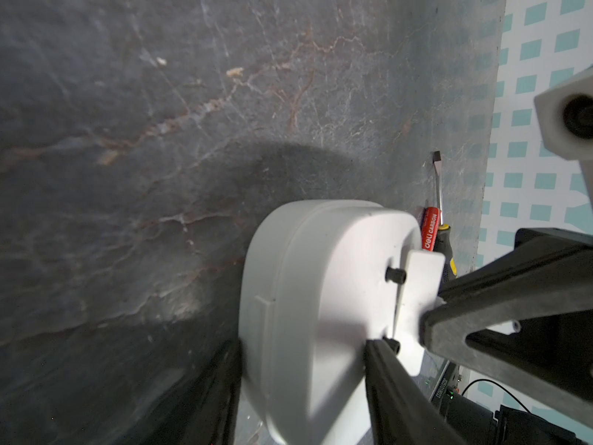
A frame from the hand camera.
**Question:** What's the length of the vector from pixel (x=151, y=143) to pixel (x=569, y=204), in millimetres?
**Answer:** I'd say 708 mm.

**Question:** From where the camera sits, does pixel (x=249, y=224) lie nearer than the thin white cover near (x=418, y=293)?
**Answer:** Yes.

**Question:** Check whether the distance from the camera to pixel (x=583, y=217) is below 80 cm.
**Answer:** Yes.

